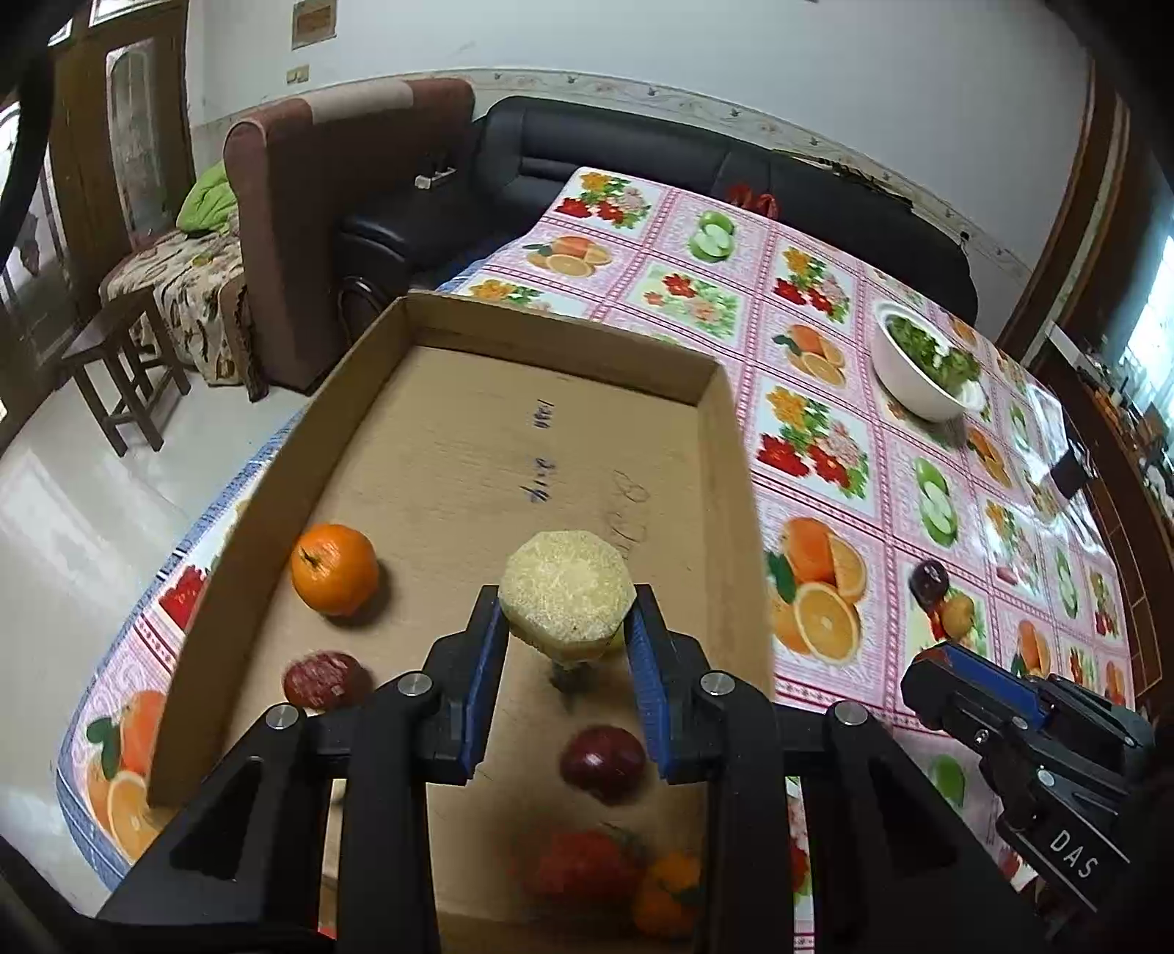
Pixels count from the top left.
What is the Euclidean distance between the cardboard tray seen at 456,455 and the pale peeled sugarcane chunk seen at 567,591 in centimeters? 13.9 centimetres
nearer the camera? the brown armchair seen at 331,220 or the cardboard tray seen at 456,455 The cardboard tray
Is the pale peeled sugarcane chunk seen at 567,591 or is the dark red plum seen at 602,763 the farther one from the camera? The dark red plum
How wide is the pale peeled sugarcane chunk seen at 567,591 from the gripper's point of view in centimeters? 3.3 centimetres
How distant is the mandarin seen at 334,568 from the red date seen at 325,679 in centimeters? 4.1 centimetres
farther from camera: the red date seen at 325,679 or the tomato seen at 582,867? The red date
